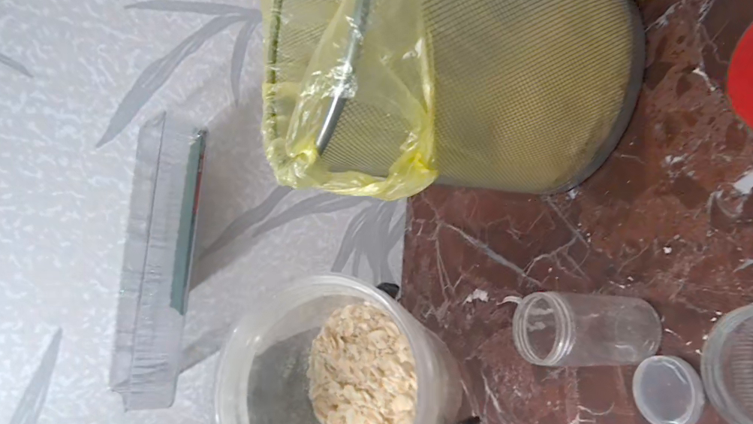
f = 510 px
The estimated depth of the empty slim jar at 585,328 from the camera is three hundred eighty millimetres.
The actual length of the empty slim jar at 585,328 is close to one hundred twenty-eight millimetres.
